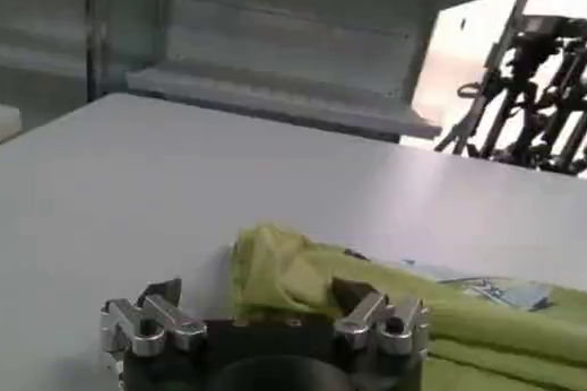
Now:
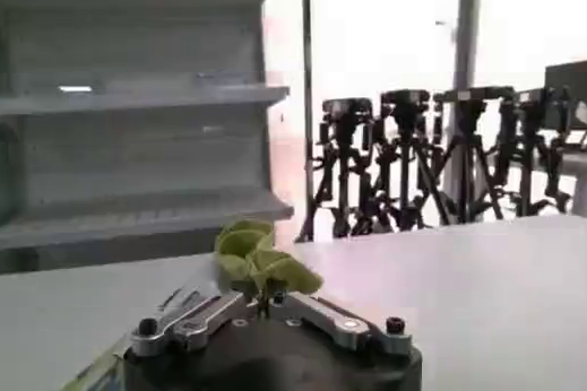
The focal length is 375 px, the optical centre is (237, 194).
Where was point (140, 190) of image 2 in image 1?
[273, 70]
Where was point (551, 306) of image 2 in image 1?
out of view
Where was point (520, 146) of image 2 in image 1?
out of view
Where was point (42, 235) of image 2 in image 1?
[181, 87]
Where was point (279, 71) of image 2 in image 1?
out of view
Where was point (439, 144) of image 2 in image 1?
out of view
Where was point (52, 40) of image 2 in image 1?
out of view
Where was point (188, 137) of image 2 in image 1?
[339, 24]
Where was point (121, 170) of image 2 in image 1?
[260, 43]
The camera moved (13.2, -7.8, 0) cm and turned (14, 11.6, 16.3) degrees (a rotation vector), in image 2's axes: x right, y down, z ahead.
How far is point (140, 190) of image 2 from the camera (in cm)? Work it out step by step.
Same point in image 1: (273, 70)
Lens distortion: small
With the camera's turn undone = (273, 70) rotated by (-14, -11.6, -16.3) degrees = (175, 170)
Disparity in x = 175 - 140 = 35 px
Pixels from centre = 175 - 237 = -62 px
Depth = (focal length * move right - pixels from centre * move ahead) / disparity = (375 * 13.2 - (-62) * 0) / 35 = (4950 - 0) / 35 = 4950 / 35 = 141.4 cm
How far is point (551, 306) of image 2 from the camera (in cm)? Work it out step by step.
Same point in image 1: out of view, so can't triangulate
Estimated depth ≈ 41.5 cm
